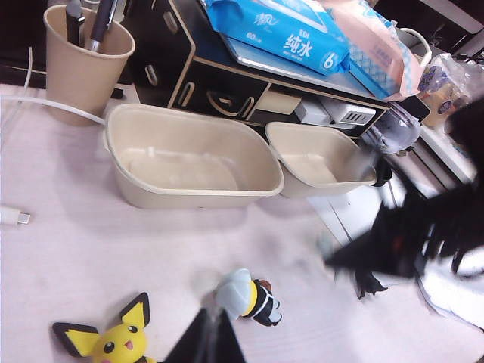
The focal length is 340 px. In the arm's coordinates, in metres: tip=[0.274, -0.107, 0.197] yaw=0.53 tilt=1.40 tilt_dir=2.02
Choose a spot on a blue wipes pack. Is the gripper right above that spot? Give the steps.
Blue wipes pack: pixel (283, 34)
Spot straight below the gripper: below the image
Offset right in the image ≈ 0.051 m
Offset up in the image ≈ 0.352 m
Image right, in the arm's axes = (cos(yaw), sin(yaw)) = (cos(0.53), sin(0.53)) = (0.863, 0.506)
Image up, in the arm's axes = (-sin(yaw), cos(yaw)) = (-0.506, 0.863)
Move = offset right × image right + offset up × image up = 0.051 × (0.863, 0.506) + 0.352 × (-0.506, 0.863) = (-0.134, 0.330) m
Target = tip + move = (0.274, -0.107) + (-0.134, 0.330) = (0.140, 0.223) m
Length of the move = √((-0.134)² + 0.330²) = 0.356 m
Lined up (within 0.02 m)? 0.356 ≥ 0.02, so no
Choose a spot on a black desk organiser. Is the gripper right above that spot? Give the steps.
Black desk organiser: pixel (220, 84)
Spot straight below the gripper: below the image
Offset right in the image ≈ 0.006 m
Offset up in the image ≈ 0.300 m
Image right, in the arm's axes = (cos(yaw), sin(yaw)) = (cos(0.53), sin(0.53)) = (0.863, 0.506)
Image up, in the arm's axes = (-sin(yaw), cos(yaw)) = (-0.506, 0.863)
Move = offset right × image right + offset up × image up = 0.006 × (0.863, 0.506) + 0.300 × (-0.506, 0.863) = (-0.147, 0.262) m
Target = tip + move = (0.274, -0.107) + (-0.147, 0.262) = (0.127, 0.155) m
Length of the move = √((-0.147)² + 0.262²) = 0.300 m
Lined up (within 0.02 m)? 0.300 ≥ 0.02, so no
